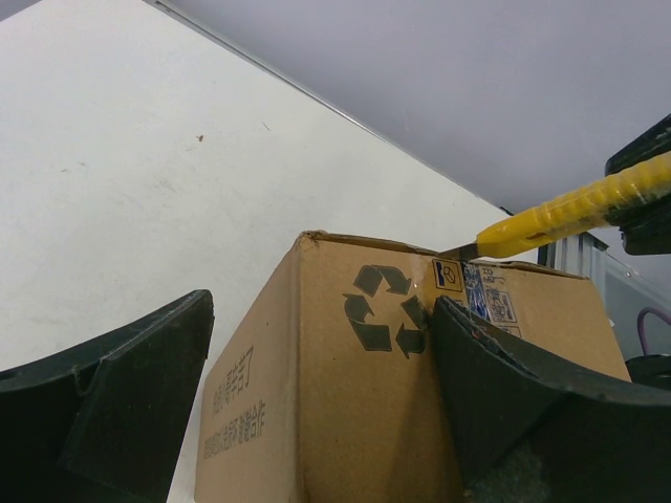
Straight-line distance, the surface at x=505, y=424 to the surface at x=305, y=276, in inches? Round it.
3

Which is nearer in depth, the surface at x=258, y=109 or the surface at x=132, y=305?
surface at x=132, y=305

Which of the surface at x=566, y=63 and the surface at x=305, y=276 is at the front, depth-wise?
surface at x=305, y=276

